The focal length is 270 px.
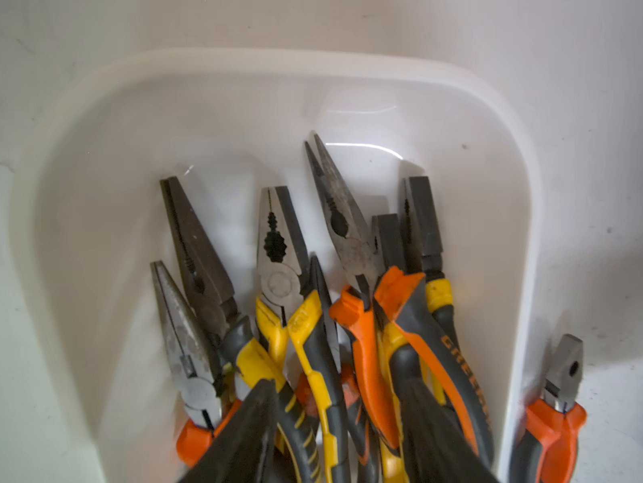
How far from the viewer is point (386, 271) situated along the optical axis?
0.124 metres

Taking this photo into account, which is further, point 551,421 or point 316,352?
point 551,421

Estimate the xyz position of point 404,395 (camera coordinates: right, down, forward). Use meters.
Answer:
(0.030, 0.051, 0.093)

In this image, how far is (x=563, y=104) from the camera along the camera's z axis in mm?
157

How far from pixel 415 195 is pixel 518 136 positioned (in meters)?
0.055

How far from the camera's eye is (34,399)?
0.149 metres

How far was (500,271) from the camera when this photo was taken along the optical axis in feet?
0.359

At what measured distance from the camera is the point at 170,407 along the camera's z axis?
0.133 meters

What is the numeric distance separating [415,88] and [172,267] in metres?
0.131

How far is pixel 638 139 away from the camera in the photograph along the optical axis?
0.170 meters

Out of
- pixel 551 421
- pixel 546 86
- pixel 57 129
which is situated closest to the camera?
pixel 57 129

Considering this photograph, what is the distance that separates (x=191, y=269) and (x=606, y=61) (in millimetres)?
267

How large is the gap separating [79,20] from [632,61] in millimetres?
301

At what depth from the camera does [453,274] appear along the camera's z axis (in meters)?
0.137

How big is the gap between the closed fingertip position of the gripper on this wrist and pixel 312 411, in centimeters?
7.4

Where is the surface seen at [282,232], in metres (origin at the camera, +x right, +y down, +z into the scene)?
(-0.018, -0.004, 0.129)

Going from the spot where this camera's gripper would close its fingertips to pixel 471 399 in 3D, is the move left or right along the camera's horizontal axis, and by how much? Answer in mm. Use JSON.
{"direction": "right", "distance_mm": 58}

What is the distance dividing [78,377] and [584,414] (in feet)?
1.015

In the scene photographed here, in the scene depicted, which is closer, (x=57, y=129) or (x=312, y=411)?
(x=57, y=129)

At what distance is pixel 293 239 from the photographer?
0.129 m

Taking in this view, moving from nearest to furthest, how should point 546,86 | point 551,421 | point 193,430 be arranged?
point 193,430, point 546,86, point 551,421

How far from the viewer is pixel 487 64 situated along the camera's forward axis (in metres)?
0.145

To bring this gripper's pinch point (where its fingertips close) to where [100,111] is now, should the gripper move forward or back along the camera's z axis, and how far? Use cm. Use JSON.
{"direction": "back", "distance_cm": 2.3}

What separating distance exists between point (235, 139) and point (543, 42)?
18.2 cm

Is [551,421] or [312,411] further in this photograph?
[551,421]

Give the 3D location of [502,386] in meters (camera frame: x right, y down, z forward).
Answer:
(0.082, 0.061, 0.115)

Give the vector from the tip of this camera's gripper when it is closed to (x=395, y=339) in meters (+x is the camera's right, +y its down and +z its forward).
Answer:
(0.031, -0.003, 0.040)
